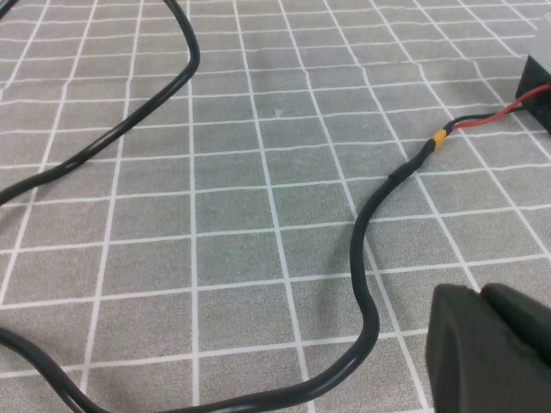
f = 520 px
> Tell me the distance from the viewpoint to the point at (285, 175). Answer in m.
Approximately 0.336 m
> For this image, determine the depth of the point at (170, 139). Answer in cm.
Approximately 37.0 cm
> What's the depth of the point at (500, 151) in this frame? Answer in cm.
Approximately 34.5 cm
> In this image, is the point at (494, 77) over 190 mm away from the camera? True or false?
True
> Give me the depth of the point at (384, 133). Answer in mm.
Approximately 365 mm
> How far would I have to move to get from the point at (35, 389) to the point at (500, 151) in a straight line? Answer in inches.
Approximately 11.9 in
